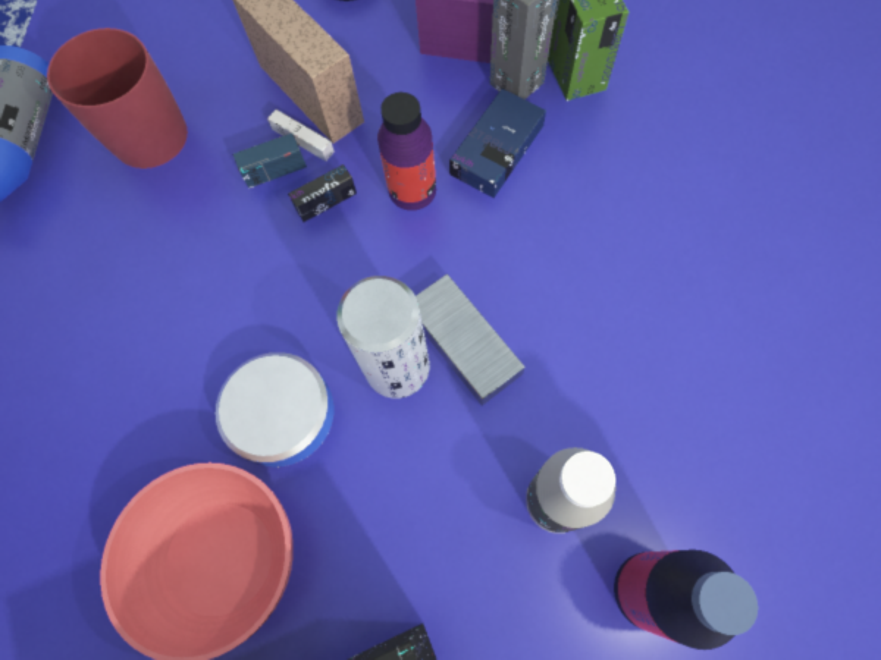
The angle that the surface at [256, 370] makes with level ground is 1°.
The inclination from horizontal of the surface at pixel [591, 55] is 90°.
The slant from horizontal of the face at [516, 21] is 90°.
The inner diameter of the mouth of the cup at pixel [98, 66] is 77 millimetres.
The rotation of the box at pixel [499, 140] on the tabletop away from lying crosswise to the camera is 58°.
